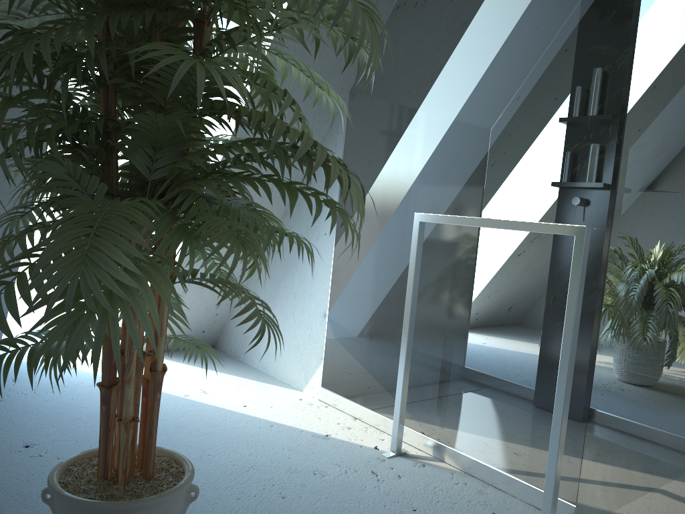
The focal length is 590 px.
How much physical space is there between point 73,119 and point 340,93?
5.26 feet

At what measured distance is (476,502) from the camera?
5.92 ft

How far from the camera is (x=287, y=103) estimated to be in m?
1.08

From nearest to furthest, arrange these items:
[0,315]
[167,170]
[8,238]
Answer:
[0,315], [167,170], [8,238]

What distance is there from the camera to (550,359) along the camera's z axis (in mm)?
1785

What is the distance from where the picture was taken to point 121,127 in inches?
41.4

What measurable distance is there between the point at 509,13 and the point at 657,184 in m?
1.11

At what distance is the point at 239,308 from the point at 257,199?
732 millimetres

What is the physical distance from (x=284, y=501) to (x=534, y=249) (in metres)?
1.06

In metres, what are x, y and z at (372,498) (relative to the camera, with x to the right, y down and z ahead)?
(0.09, 0.72, 1.76)

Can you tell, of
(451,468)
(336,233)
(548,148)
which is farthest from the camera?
(336,233)

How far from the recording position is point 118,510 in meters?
1.10

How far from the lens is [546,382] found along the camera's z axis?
1.79 m

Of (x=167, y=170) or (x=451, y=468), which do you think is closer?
(x=167, y=170)

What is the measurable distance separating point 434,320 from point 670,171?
124 cm

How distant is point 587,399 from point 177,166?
1.32m

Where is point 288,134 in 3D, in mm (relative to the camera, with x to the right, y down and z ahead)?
(-98, -222, 1075)

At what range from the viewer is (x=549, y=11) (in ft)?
5.98

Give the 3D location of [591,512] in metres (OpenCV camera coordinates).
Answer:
(0.76, 0.78, 1.81)

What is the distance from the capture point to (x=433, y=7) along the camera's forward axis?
2.19m

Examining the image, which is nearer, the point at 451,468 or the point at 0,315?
the point at 0,315

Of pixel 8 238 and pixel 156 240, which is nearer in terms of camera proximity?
pixel 156 240

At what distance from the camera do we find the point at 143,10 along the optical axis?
3.40ft
